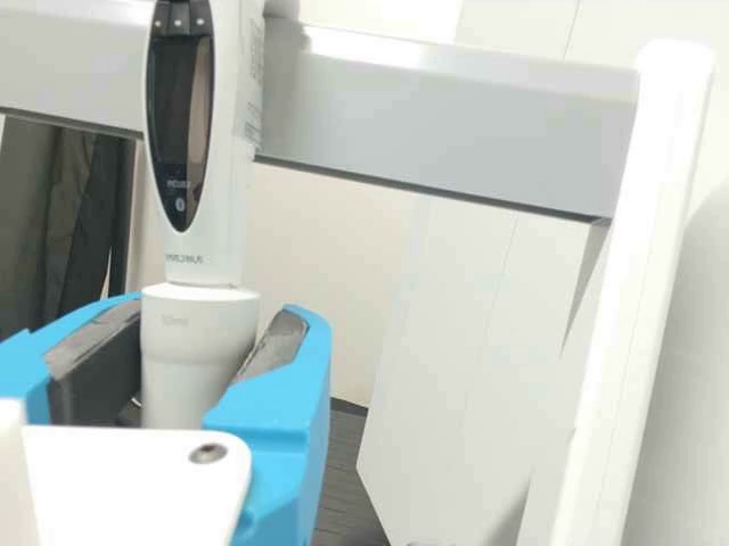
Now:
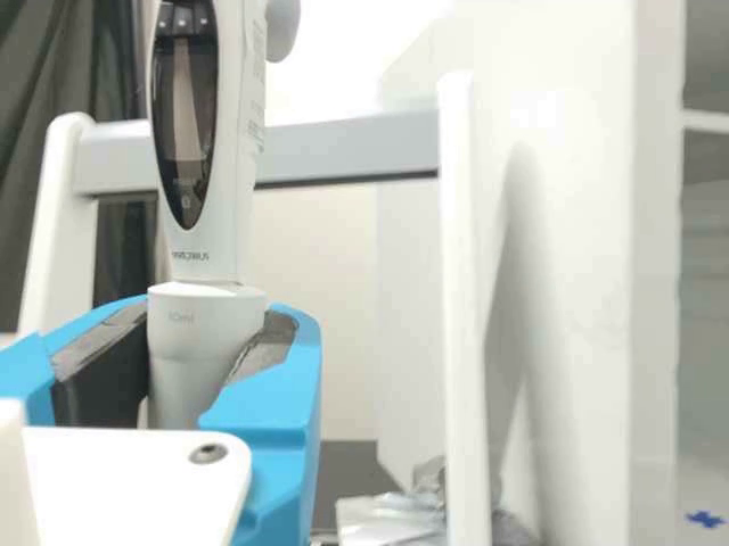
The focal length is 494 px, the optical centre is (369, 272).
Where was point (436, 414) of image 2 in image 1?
[455, 490]
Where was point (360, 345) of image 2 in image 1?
[351, 286]
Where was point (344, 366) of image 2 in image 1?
[329, 305]
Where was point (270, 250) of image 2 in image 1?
hidden
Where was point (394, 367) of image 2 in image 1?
[401, 381]
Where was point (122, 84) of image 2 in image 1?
out of view
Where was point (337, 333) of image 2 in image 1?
[329, 268]
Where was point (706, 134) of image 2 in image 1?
out of view
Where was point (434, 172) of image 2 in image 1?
[596, 219]
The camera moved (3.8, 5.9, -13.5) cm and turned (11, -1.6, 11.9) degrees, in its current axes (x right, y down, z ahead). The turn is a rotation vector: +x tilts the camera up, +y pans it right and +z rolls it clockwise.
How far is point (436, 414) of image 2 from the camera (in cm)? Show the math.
Same point in image 1: (455, 490)
Lens distortion: small
Corrected for the turn = (455, 490) rotated by (-11, 1.6, -11.9) degrees = (538, 589)
Parallax in y = 589 - 414 = 175 px
Pixels from centre = 589 - 272 = 317 px
Depth = (focal length * move down - pixels from centre * move ahead) / parallax = (494 * 5.9 - 317 * (-13.5)) / 175 = (2914.6 - (-4279.5)) / 175 = 7194.1 / 175 = 41.1 cm
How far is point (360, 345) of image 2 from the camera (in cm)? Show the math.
Same point in image 1: (351, 286)
Lens distortion: small
Corrected for the turn = (351, 286) rotated by (-11, 1.6, -11.9) degrees = (378, 384)
Parallax in y = 384 - 345 = 39 px
Pixels from centre = 384 - 272 = 112 px
Depth = (focal length * move down - pixels from centre * move ahead) / parallax = (494 * 5.9 - 112 * (-13.5)) / 39 = (2914.6 - (-1512)) / 39 = 4426.6 / 39 = 113.5 cm
